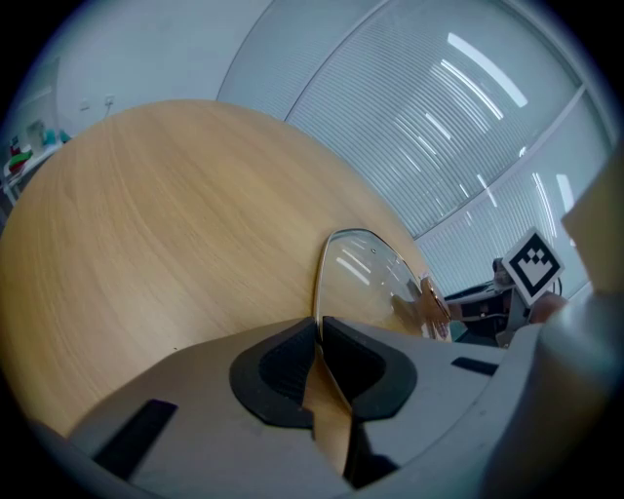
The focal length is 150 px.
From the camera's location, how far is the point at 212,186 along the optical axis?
0.128 metres

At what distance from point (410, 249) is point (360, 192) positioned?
27.6cm

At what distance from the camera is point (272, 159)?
23.3 cm

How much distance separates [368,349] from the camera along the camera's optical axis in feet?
0.211

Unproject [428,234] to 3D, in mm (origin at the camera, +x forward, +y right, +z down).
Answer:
(624, 574, -72)

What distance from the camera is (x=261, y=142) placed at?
0.815ft

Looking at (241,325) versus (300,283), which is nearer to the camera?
(241,325)

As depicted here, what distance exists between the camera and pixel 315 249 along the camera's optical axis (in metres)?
0.169

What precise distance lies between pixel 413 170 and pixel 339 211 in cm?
58.2

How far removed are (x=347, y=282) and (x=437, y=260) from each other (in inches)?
30.36

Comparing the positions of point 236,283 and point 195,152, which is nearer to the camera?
point 236,283

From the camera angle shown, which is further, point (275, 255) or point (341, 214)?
point (341, 214)

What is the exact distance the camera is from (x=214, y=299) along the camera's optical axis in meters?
0.084

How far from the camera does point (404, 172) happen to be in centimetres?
58.0

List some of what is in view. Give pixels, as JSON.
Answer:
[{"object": "glass lid", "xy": [370, 272]}]

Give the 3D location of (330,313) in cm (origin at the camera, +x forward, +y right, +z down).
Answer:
(13.7, 1.6, 6.4)

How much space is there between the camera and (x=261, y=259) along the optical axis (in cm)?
12.2

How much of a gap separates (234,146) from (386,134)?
69.4cm
